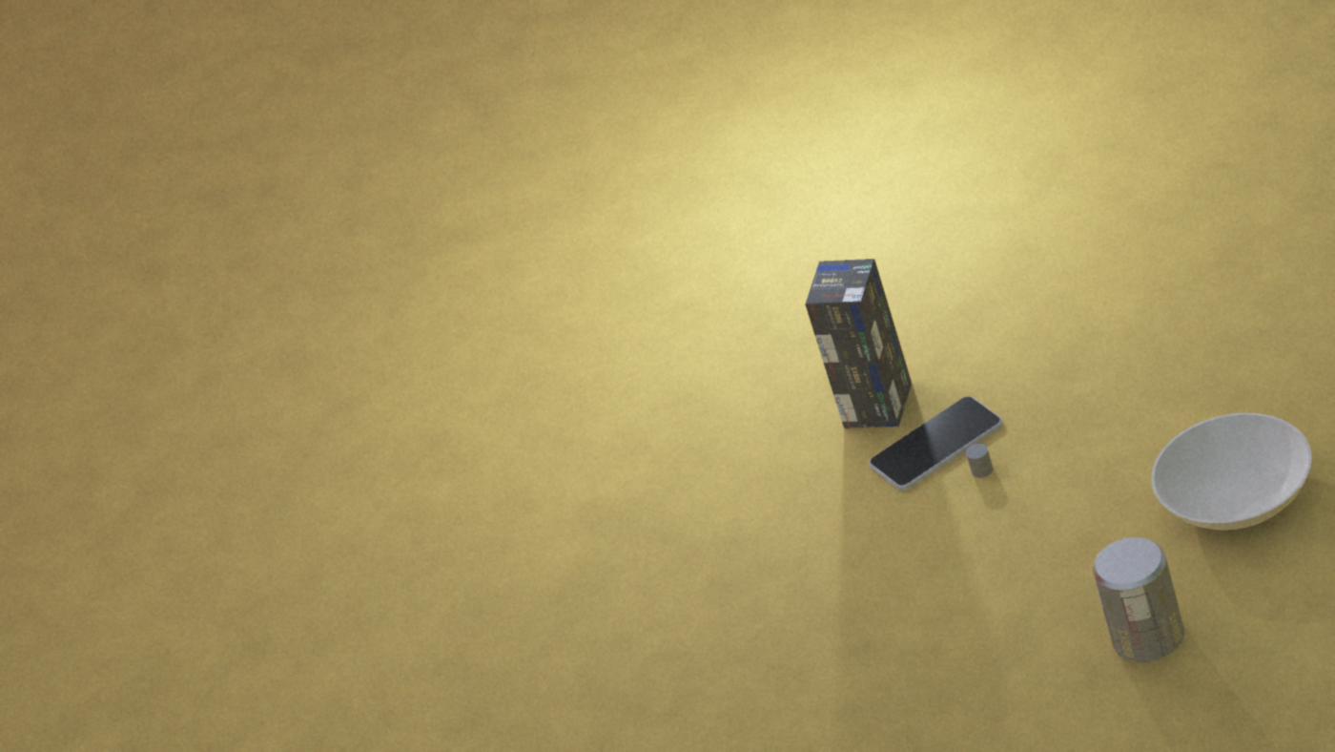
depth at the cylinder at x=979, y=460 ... 4.76 meters.
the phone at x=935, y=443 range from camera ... 4.83 meters.
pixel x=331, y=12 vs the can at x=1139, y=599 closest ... The can at x=1139, y=599.
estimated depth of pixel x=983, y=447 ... 4.77 meters.
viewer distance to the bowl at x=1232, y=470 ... 4.68 meters.
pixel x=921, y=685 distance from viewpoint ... 4.56 meters.
